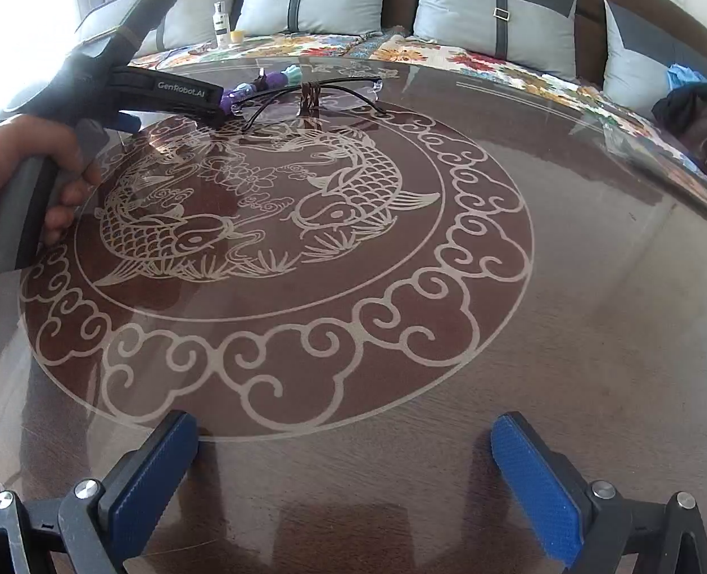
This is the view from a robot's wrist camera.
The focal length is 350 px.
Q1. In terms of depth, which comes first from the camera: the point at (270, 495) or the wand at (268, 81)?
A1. point at (270, 495)

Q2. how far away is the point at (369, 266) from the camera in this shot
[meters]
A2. 0.160

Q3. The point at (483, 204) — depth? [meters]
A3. 0.196

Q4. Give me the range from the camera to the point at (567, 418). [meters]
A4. 0.112

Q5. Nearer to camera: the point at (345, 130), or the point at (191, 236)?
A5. point at (191, 236)

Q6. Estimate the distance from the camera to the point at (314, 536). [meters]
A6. 0.087

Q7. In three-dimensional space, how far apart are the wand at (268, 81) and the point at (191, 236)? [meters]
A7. 0.214

